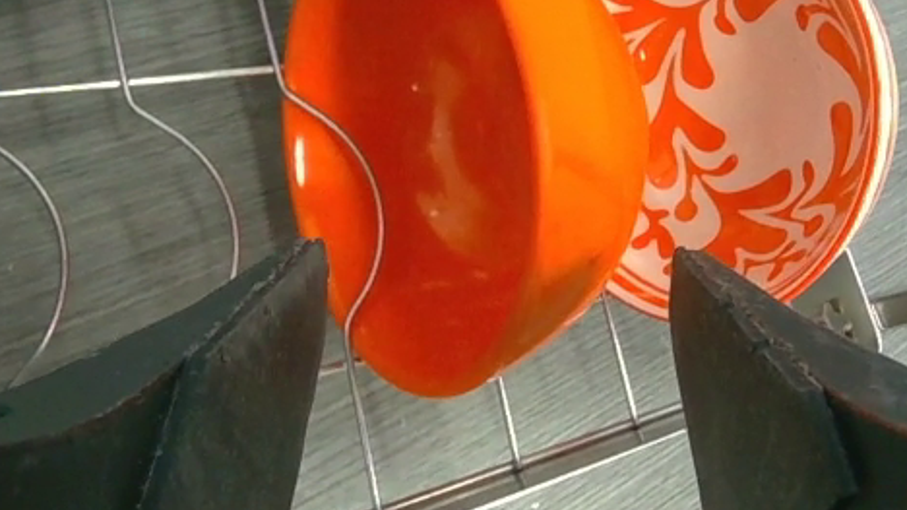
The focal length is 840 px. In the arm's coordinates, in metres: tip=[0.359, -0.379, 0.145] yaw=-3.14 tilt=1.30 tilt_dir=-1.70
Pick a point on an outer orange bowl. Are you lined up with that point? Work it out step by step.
Outer orange bowl: pixel (456, 55)
Spot straight below the gripper: (378, 315)
Gap right in the image ≈ 0.007 m
Gap up in the image ≈ 0.060 m
Image right, in the arm's axes = (cos(yaw), sin(yaw)) = (cos(-3.14), sin(-3.14)) = (-1.000, -0.002)
Image up, in the arm's axes = (-sin(yaw), cos(yaw)) = (0.002, -1.000)
Move = gap right × image right + gap up × image up = 0.007 × (-1.000, -0.002) + 0.060 × (0.002, -1.000) = (-0.007, -0.060) m
Target = tip + move = (0.359, -0.379) + (-0.007, -0.060) = (0.352, -0.439) m
Length of the move = √((-0.007)² + (-0.060)²) = 0.060 m
Lined up (within 0.02 m)? 0.060 ≥ 0.02, so no
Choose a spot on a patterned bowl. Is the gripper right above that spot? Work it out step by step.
Patterned bowl: pixel (737, 2)
Spot straight below the gripper: (378, 315)
Gap right in the image ≈ 0.093 m
Gap up in the image ≈ 0.095 m
Image right, in the arm's axes = (cos(yaw), sin(yaw)) = (cos(-3.14), sin(-3.14)) = (-1.000, -0.002)
Image up, in the arm's axes = (-sin(yaw), cos(yaw)) = (0.002, -1.000)
Move = gap right × image right + gap up × image up = 0.093 × (-1.000, -0.002) + 0.095 × (0.002, -1.000) = (-0.093, -0.095) m
Target = tip + move = (0.359, -0.379) + (-0.093, -0.095) = (0.266, -0.474) m
Length of the move = √((-0.093)² + (-0.095)²) = 0.133 m
Lined up (within 0.02 m)? 0.133 ≥ 0.02, so no
